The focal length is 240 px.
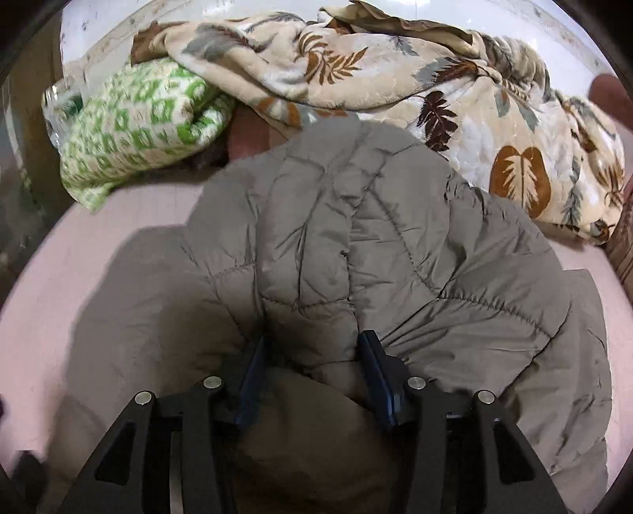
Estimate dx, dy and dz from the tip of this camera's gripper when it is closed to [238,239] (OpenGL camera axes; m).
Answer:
(-0.045, 0.056, -0.011)

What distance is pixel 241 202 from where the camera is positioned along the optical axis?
0.485ft

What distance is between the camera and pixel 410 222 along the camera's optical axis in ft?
0.42

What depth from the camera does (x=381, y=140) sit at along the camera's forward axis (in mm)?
146

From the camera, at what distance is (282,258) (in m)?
0.12

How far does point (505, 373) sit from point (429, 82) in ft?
1.10

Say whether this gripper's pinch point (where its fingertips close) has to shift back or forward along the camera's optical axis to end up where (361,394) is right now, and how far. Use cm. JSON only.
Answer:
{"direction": "back", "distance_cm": 3.5}

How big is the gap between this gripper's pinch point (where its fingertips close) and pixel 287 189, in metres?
0.09

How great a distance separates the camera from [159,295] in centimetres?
12.8

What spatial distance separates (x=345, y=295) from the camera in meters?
0.12

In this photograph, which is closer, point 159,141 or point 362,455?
point 362,455

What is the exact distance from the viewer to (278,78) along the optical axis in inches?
8.98

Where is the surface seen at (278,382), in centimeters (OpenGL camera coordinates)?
(-1.5, -4.9, -10.0)

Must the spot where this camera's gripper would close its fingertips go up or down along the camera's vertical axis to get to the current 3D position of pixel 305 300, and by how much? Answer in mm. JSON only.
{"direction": "up", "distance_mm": 23}

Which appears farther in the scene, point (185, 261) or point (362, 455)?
point (185, 261)

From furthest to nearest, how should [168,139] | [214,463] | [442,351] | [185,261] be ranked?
[168,139] > [185,261] > [442,351] > [214,463]

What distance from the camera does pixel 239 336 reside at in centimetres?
11.8

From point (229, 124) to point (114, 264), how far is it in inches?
11.11

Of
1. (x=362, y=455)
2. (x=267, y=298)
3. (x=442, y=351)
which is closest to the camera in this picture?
(x=362, y=455)

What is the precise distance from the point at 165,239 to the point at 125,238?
0.614 ft

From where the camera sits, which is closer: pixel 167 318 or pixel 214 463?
pixel 214 463

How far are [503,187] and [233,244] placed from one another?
0.35 meters

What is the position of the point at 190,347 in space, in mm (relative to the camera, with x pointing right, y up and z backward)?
(-61, -37, -107)

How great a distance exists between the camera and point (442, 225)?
13.0cm

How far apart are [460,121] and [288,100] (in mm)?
228

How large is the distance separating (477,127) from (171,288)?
1.270 ft

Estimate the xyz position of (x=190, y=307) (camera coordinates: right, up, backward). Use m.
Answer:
(-0.067, -0.019, -0.122)
